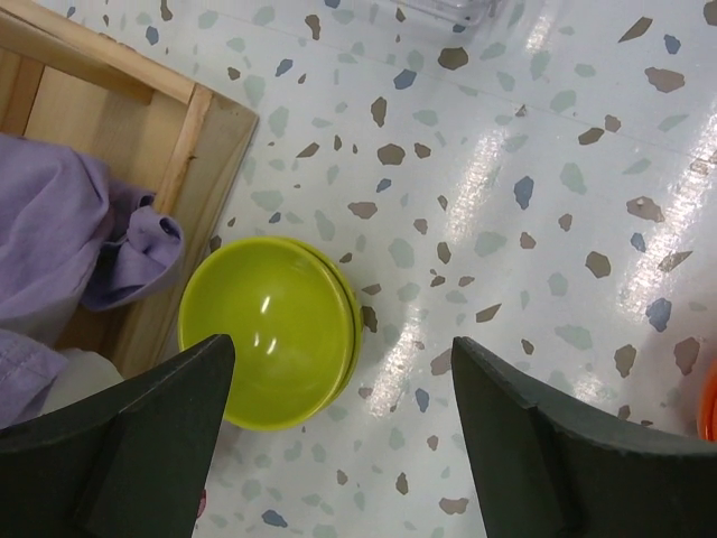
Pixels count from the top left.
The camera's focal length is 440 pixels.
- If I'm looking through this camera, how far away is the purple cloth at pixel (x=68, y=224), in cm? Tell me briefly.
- Depth: 26.5 centimeters.
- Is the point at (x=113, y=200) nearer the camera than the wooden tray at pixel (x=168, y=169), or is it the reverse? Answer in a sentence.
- The wooden tray at pixel (x=168, y=169) is closer to the camera.
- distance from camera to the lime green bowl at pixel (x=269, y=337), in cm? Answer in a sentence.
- That's 29.0 centimeters.
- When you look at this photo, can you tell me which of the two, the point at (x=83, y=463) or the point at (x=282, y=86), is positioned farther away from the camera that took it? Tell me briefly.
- Probably the point at (x=282, y=86).
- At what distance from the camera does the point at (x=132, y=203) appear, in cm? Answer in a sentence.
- The depth is 32.8 centimeters.
